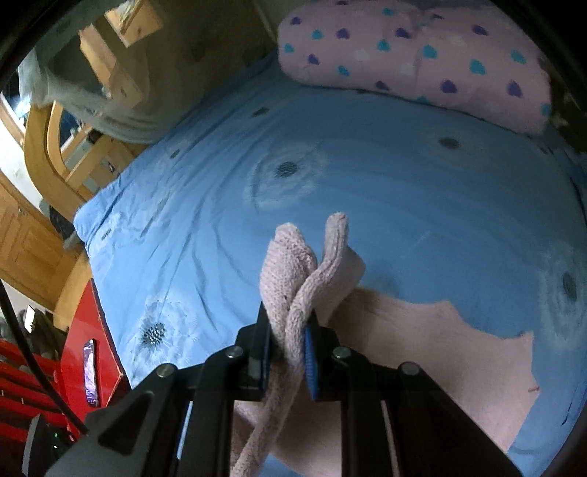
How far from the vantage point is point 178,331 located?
32.9cm

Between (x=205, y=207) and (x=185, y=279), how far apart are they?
17.2 centimetres

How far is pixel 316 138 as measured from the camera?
466mm

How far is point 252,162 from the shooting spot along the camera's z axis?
0.50 metres

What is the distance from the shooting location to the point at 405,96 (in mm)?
441

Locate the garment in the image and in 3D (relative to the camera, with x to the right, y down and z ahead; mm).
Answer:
(433, 360), at (163, 122, 186)

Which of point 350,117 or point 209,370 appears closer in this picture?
point 209,370

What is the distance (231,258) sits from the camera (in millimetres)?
368

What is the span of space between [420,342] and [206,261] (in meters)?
0.35

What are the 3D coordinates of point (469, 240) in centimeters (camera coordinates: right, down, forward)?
(26.4, -1.3, 24.2)

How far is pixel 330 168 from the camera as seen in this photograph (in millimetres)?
401

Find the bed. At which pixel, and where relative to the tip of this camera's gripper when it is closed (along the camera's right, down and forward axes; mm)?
(367, 173), offset (145, -173, 237)

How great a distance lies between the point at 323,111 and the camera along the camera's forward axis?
53.1 centimetres

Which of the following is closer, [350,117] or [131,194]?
[350,117]

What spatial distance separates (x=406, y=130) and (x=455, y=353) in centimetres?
44.6

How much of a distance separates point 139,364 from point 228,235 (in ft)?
0.97

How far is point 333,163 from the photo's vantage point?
405 mm

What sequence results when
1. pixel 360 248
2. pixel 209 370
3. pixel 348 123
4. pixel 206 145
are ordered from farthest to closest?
1. pixel 206 145
2. pixel 348 123
3. pixel 360 248
4. pixel 209 370

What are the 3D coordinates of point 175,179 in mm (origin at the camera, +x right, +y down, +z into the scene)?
(-335, -212, 601)
